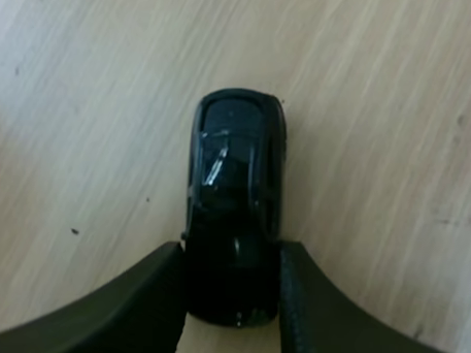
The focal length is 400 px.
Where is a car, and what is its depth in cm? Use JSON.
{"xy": [236, 177], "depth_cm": 11.0}
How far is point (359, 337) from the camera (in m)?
0.06
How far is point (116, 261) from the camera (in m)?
0.13
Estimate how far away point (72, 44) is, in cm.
14.2
